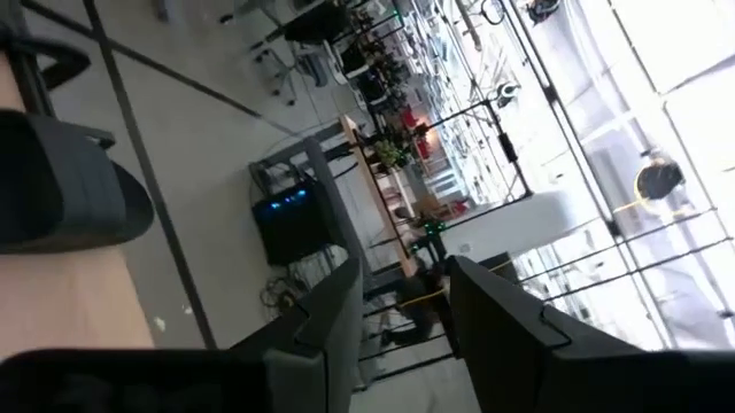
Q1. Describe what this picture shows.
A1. A tilted view of a bright indoor workspace or lab with a grey floor, desks, office chairs, metal framing and large windows, seen past black gripper fingers.

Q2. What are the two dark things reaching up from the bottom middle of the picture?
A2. They are the black fingers of a gripper.

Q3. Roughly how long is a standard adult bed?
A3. About two metres.

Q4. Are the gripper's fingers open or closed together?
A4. They are open, with a gap between them.

Q5. Please report the distance between the fingertips and the point at pixel (57, 185). Use inches.
A5. 10.2 inches

